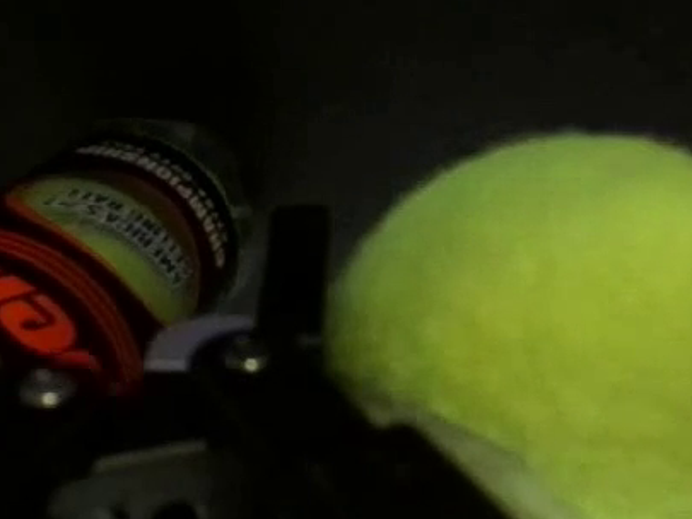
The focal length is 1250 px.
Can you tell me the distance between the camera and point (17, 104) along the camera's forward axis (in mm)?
450

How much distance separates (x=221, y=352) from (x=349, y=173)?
12.49 inches

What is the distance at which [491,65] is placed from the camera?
1.375 ft

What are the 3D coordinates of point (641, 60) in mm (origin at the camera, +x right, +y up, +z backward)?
(98, 66, -411)

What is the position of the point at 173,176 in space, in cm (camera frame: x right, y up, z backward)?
(-5.3, 2.6, -38.3)

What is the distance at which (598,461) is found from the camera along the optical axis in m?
0.13

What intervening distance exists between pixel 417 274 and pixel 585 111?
0.29 meters

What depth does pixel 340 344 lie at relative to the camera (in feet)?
0.47

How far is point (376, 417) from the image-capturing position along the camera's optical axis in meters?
0.14

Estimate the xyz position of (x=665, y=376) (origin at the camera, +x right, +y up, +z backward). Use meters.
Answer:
(0.033, -0.012, -0.130)

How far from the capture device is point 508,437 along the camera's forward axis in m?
0.13

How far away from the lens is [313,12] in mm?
423

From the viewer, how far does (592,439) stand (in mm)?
131

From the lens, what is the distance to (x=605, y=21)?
0.41 meters

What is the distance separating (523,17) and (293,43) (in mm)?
79
